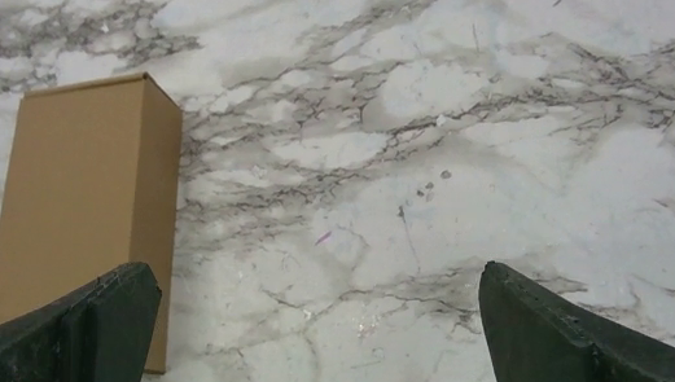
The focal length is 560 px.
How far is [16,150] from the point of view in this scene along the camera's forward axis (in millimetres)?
355

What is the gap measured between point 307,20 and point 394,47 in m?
0.069

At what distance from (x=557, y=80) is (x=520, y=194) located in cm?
7.9

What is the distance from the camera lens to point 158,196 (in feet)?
1.151

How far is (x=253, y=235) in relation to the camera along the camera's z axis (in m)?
0.357

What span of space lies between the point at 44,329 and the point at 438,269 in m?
0.254

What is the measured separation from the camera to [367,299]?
0.326 metres

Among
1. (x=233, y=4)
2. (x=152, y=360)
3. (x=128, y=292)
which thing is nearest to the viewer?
(x=128, y=292)

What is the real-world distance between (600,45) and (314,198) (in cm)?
20.3

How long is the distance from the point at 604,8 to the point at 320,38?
0.613 feet

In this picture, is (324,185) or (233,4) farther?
(233,4)

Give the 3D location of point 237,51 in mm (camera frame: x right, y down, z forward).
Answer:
(-73, -102, 411)

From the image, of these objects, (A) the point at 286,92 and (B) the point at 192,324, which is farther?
(A) the point at 286,92

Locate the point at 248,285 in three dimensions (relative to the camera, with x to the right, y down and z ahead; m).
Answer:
(-0.055, 0.058, 0.345)

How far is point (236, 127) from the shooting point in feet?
1.272

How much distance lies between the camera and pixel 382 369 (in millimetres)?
311

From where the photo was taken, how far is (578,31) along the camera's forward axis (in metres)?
0.359

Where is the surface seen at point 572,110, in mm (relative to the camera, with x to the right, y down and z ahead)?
(142, -49, 341)

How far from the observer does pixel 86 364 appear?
10.7cm

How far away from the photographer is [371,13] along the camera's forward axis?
39.7 cm

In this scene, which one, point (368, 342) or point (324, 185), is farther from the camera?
point (324, 185)

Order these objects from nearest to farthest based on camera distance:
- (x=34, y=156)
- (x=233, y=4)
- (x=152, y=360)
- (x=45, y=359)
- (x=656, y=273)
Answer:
1. (x=45, y=359)
2. (x=656, y=273)
3. (x=152, y=360)
4. (x=34, y=156)
5. (x=233, y=4)

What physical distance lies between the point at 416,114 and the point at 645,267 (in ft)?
0.521
